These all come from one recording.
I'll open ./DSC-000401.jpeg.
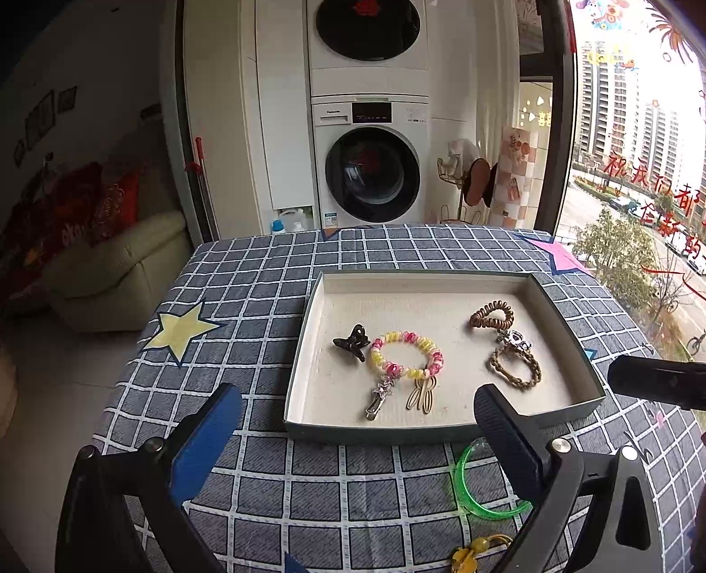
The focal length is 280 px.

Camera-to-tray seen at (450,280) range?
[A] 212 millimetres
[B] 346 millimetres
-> B
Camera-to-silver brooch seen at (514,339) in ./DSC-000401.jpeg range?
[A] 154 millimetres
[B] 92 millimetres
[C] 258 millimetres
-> C
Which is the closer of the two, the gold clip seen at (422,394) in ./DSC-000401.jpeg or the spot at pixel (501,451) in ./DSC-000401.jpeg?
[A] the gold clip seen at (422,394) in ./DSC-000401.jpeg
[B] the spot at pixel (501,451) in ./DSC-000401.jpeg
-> B
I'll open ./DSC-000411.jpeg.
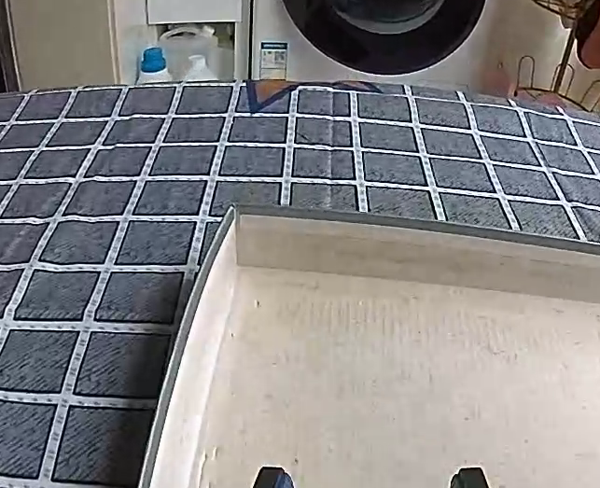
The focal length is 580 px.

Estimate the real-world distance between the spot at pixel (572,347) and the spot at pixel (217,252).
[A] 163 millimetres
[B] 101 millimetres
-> A
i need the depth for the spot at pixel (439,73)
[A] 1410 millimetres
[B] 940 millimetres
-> A
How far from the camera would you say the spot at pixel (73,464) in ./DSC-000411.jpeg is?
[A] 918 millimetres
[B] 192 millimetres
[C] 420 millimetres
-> B
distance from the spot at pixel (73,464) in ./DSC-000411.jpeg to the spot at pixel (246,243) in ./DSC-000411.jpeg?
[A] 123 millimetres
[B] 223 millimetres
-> A
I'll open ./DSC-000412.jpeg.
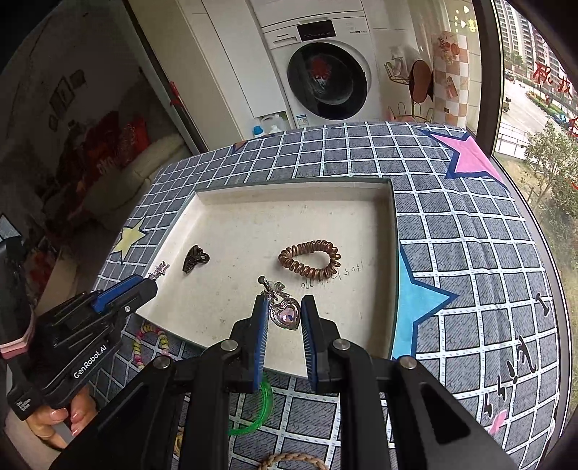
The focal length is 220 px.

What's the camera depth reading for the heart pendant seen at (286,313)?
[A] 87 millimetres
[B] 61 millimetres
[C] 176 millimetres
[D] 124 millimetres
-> D
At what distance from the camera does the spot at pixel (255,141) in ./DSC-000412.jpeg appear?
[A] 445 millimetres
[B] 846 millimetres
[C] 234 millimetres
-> A
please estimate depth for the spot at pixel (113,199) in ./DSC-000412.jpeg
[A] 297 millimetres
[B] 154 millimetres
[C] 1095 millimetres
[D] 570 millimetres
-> C
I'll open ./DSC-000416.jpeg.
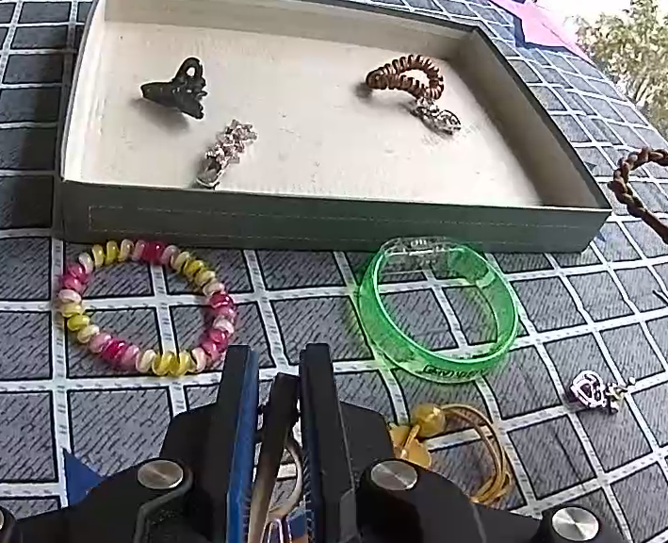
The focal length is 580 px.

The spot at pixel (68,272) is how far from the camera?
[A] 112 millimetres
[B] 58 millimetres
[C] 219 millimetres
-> C
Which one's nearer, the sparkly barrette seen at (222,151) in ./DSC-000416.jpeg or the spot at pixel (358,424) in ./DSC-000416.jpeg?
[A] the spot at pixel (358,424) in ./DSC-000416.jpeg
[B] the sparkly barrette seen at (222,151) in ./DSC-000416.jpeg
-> A
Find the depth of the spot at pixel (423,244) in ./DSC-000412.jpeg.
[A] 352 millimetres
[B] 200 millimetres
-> B
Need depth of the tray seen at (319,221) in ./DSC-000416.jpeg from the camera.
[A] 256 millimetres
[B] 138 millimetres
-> A
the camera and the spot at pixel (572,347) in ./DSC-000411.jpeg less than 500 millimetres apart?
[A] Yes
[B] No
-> A
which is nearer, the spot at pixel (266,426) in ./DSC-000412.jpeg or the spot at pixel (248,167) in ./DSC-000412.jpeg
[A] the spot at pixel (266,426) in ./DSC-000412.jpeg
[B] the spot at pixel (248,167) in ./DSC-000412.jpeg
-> A
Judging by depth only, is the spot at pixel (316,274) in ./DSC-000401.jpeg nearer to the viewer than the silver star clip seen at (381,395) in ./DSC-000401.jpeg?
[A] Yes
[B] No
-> B
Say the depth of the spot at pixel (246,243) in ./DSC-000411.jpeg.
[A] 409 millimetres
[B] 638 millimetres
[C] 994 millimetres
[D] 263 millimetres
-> D
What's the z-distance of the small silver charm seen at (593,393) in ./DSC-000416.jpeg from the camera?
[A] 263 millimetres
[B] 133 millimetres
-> A
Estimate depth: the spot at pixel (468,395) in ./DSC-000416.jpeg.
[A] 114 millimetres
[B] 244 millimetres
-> B
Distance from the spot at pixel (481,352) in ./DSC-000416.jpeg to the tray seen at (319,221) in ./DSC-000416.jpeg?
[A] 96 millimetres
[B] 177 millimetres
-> A
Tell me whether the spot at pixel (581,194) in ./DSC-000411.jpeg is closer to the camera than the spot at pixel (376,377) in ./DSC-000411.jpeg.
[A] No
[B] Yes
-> A
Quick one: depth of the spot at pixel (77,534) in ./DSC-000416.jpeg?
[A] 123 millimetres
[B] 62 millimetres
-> B
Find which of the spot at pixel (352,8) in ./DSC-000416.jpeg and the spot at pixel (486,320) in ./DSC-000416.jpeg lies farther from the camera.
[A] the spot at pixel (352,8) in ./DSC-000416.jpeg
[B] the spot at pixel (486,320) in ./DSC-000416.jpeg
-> A
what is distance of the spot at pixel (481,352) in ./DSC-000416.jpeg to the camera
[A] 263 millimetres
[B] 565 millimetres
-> A
